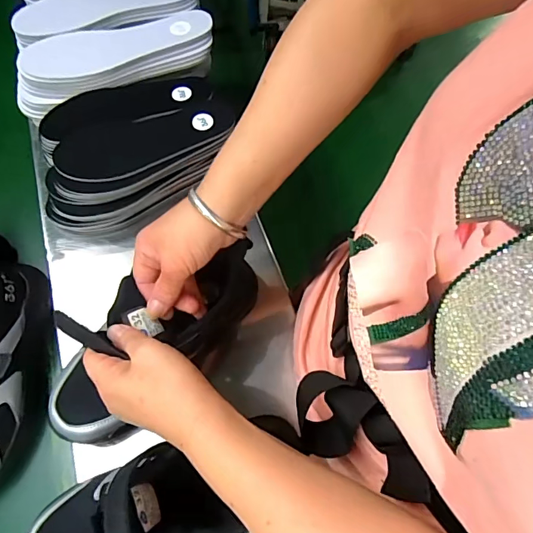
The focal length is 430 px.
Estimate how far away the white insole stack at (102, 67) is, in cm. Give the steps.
Opposite edges: (16, 90), (211, 22)
Real span ≈ 25.5 cm
Span in pixels = √((211 − 16)² + (90 − 22)²) = 207 px
Depth = focal length × real span / span in pixels = 430 × 25.5 / 207 = 53.0 cm
